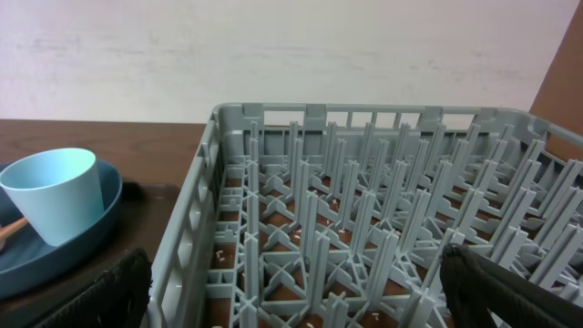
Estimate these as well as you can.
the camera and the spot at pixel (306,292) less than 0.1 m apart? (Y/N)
N
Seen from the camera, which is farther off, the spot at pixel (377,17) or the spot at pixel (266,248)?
spot at pixel (377,17)
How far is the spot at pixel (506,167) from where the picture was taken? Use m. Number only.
0.462
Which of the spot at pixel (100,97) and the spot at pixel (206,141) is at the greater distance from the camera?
spot at pixel (100,97)
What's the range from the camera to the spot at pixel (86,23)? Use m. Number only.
0.517
